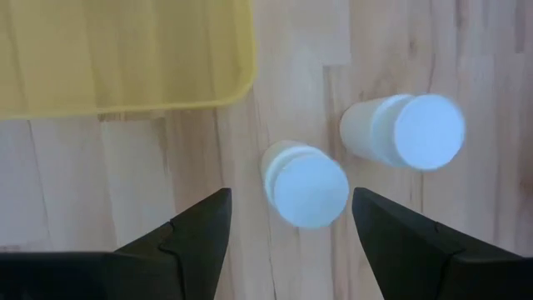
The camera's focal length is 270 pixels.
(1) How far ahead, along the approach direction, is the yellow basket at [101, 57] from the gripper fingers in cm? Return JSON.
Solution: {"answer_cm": 9.1}
